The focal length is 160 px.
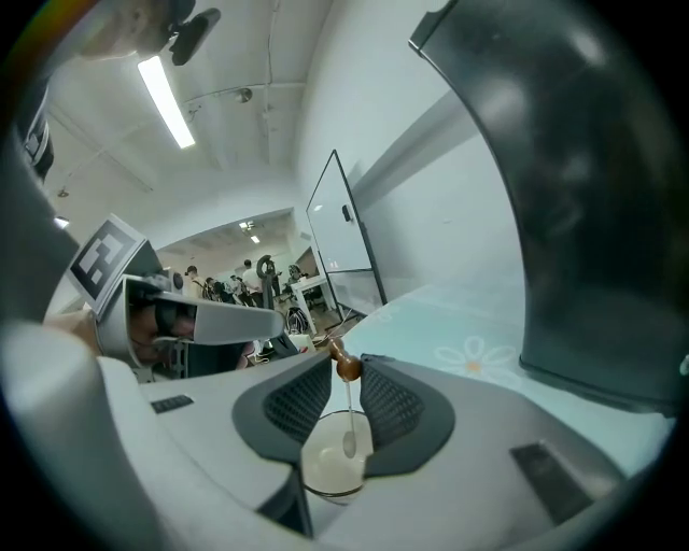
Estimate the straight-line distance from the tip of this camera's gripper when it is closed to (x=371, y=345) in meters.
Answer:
0.309

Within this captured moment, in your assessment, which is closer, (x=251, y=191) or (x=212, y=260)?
(x=251, y=191)

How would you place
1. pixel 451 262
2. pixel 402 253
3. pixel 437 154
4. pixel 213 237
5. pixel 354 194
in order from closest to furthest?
1. pixel 437 154
2. pixel 451 262
3. pixel 402 253
4. pixel 354 194
5. pixel 213 237

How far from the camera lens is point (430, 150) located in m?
0.683

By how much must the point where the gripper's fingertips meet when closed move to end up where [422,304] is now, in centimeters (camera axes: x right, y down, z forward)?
(25.3, 4.1, 37.8)

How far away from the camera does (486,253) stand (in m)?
0.636

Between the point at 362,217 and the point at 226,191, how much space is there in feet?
8.386

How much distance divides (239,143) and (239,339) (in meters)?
3.259

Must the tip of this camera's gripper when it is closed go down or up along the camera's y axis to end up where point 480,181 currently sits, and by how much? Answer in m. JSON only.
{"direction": "up", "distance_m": 0.466}

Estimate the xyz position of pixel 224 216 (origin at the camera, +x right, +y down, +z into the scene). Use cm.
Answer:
(-206.4, -98.6, 232.2)

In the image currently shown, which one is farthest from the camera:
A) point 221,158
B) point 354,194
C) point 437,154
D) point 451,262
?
point 221,158

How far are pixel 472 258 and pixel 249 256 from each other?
5.593 metres

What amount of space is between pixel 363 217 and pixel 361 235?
0.543 metres

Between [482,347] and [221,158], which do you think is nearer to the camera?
[482,347]

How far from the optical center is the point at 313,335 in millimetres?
2201

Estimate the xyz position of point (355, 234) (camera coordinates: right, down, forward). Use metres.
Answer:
(0.073, -0.280, 1.105)

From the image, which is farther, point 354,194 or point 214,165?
point 214,165

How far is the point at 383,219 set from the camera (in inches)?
49.09

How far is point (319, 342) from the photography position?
1925 mm

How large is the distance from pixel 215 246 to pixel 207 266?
0.674 meters

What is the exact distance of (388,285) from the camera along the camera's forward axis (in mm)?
1510

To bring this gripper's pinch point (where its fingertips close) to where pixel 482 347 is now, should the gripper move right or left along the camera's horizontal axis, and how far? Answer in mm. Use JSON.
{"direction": "right", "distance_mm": 249}

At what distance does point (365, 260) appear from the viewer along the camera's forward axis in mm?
1111

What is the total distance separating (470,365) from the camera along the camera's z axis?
0.204m

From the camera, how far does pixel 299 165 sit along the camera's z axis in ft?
7.345

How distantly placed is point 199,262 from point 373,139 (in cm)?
580.7

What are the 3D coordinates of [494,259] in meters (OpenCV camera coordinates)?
(0.700, -0.068, 0.603)
